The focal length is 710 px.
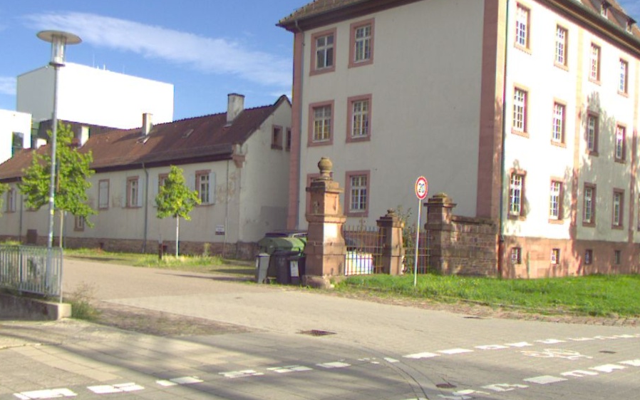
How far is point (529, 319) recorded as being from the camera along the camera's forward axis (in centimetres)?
1472

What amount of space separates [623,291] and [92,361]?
16.6 metres

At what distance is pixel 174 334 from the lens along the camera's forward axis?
392 inches

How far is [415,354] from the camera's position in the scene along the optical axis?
927 cm

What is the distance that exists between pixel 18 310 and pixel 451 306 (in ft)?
31.8

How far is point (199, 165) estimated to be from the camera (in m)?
40.1

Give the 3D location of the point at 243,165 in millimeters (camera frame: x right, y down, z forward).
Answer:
(-4162, -1772, 37895)

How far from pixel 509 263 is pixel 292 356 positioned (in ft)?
72.3

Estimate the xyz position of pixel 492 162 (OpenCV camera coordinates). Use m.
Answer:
(6.51, -1.34, 28.46)

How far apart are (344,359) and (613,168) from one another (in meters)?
32.5

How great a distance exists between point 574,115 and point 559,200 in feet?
12.4

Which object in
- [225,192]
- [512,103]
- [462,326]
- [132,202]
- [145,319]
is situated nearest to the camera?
[145,319]

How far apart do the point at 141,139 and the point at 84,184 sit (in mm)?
6284

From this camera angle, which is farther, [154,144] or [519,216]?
[154,144]

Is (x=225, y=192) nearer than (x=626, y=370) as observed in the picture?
No

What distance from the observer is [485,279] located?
74.7 ft

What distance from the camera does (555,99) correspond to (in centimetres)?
3236

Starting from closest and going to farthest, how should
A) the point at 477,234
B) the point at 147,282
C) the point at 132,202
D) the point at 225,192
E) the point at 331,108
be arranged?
the point at 147,282 < the point at 477,234 < the point at 331,108 < the point at 225,192 < the point at 132,202

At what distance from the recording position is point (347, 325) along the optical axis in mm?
11761

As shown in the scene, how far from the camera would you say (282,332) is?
10606 mm

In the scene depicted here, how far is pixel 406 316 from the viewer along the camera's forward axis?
13.3 metres

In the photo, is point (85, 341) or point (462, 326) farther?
point (462, 326)

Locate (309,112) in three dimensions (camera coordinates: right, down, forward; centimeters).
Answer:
(-58, -406, 3475)
